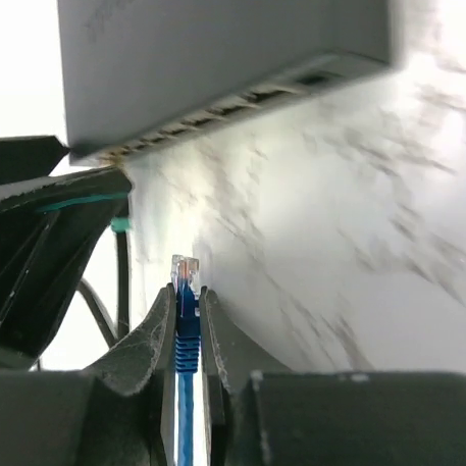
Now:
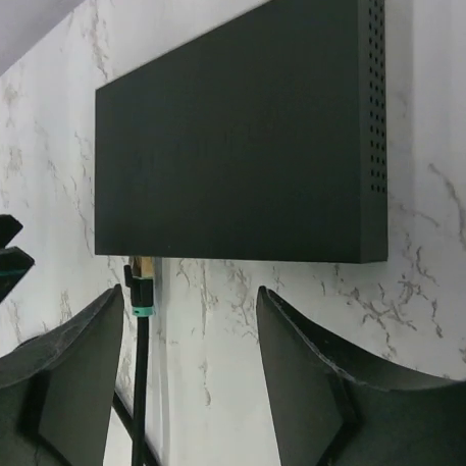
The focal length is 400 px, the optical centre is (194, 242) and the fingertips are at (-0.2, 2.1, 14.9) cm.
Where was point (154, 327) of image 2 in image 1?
[136, 245]
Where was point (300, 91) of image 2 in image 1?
out of view
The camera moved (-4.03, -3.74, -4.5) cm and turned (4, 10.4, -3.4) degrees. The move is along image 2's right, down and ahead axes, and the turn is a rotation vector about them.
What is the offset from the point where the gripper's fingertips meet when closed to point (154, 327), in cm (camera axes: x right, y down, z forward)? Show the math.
Match in image 1: (136, 245)
Lens distortion: small
Without the rotation = (136, 245) rotated by (-4, -10.4, 3.4) degrees = (58, 268)
Shift in x = 58 - 154 = -96 px
Pixels from centre = 58 - 194 = -136 px
Depth = (focal length · move right - pixels from centre · move ahead) / shift = (400 · (-4.03) - (-136) · (-4.5)) / (-96) = (-1612 - 612) / (-96) = -2224 / (-96) = 23.2 cm
Right of the camera = (x - centre x) · depth / focal length = (154 - 194) · 23.2 / 400 = -2.3 cm
Down from the camera = (y - centre y) · depth / focal length = (327 - 242) · 23.2 / 400 = 4.9 cm
Offset = (right, down, depth) - fingertips = (-2.3, 4.9, 23.2) - (-0.2, 2.1, 14.9) = (-2.1, 2.8, 8.3) cm
Between the fingers? no
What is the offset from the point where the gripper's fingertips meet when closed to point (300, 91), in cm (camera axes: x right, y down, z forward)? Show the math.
Match in image 1: out of view, so can't triangulate
Estimated depth ≈ 14.1 cm
Right of the camera = (x - centre x) · depth / focal length = (300 - 194) · 14.1 / 400 = 3.7 cm
Down from the camera = (y - centre y) · depth / focal length = (91 - 242) · 14.1 / 400 = -5.3 cm
Offset = (right, down, depth) - fingertips = (3.7, -5.3, 14.1) - (-0.2, 2.1, 14.9) = (3.9, -7.4, -0.8) cm
Between the fingers? no
